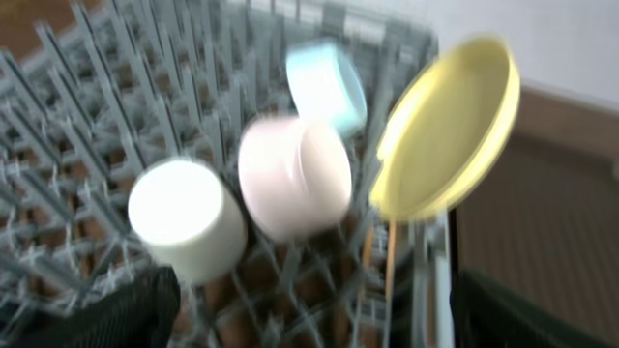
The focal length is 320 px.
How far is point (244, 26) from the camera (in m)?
0.465
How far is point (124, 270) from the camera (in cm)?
26.7
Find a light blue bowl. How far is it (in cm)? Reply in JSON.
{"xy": [321, 72], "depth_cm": 31.3}
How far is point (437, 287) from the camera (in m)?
0.221
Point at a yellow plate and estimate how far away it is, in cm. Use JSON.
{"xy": [448, 130], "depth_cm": 30.2}
